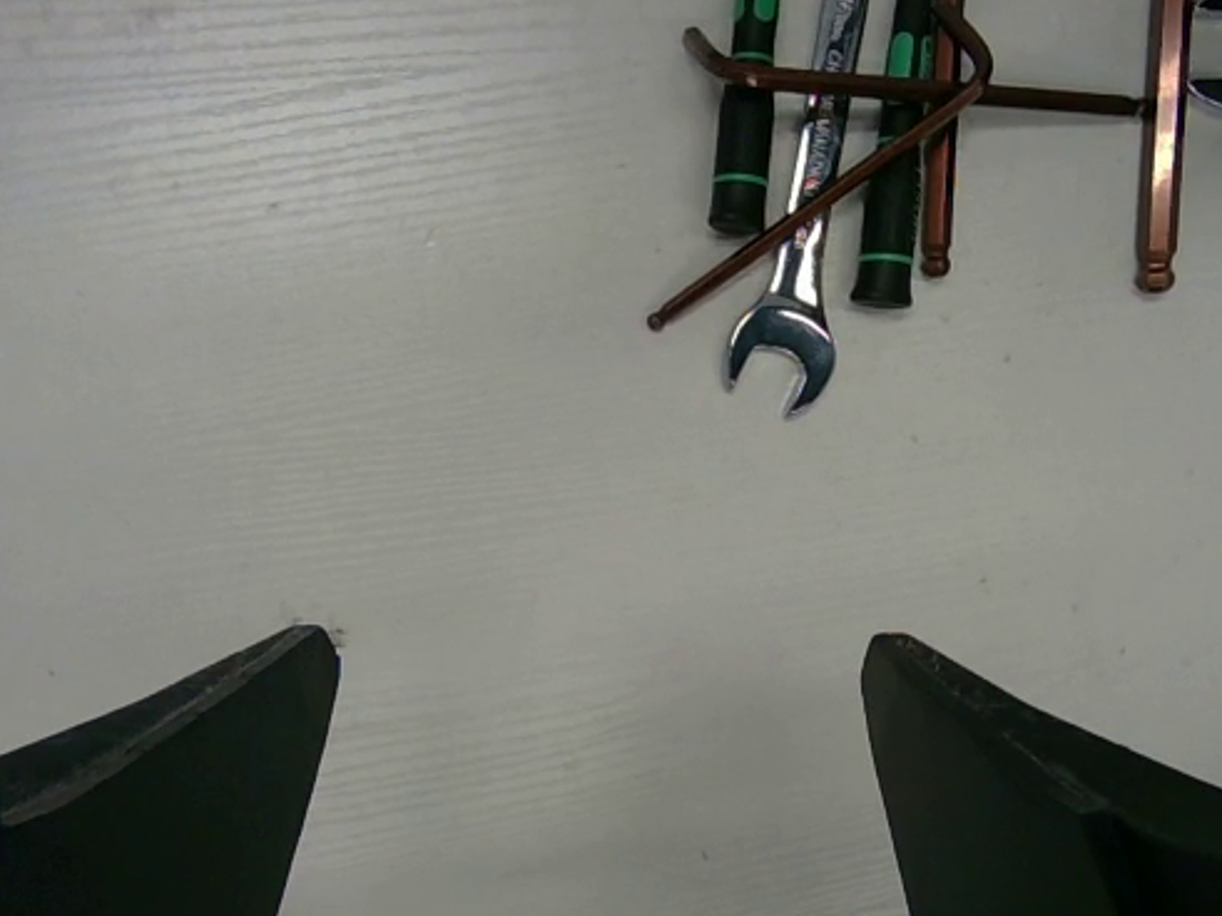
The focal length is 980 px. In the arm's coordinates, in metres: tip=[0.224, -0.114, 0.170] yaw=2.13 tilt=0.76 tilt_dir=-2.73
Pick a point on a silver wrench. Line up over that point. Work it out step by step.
Silver wrench: pixel (785, 324)
Spot straight below the gripper: (545, 529)
Gap right in the image ≈ 0.073 m
Gap up in the image ≈ 0.063 m
Image right, in the arm's axes = (cos(yaw), sin(yaw)) = (cos(2.13), sin(2.13)) = (-0.531, 0.848)
Image up, in the arm's axes = (-sin(yaw), cos(yaw)) = (-0.848, -0.531)
Move = gap right · image right + gap up · image up = 0.073 · (-0.531, 0.848) + 0.063 · (-0.848, -0.531) = (-0.092, 0.028) m
Goal = tip + move = (0.224, -0.114) + (-0.092, 0.028) = (0.132, -0.086) m
Distance to move = √((-0.092)² + 0.028²) = 0.096 m
Lined up to begin with (within 0.02 m)? 0.096 ≥ 0.02, so no
